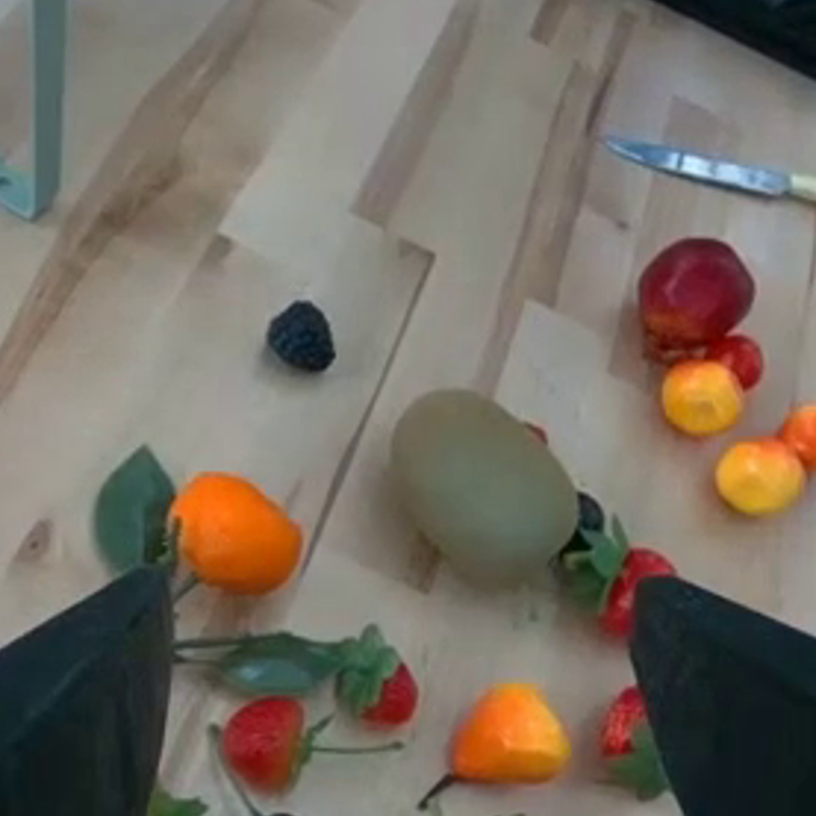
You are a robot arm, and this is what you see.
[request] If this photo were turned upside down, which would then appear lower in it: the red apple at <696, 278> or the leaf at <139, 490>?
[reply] The red apple
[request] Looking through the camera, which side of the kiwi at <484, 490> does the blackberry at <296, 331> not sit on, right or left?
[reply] Right
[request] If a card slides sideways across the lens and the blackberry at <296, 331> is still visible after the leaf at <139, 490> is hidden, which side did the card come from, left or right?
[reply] Left
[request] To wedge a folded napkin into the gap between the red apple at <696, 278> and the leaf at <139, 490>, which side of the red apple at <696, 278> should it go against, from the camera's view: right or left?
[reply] Left
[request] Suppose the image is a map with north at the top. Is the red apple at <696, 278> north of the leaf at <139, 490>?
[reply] Yes
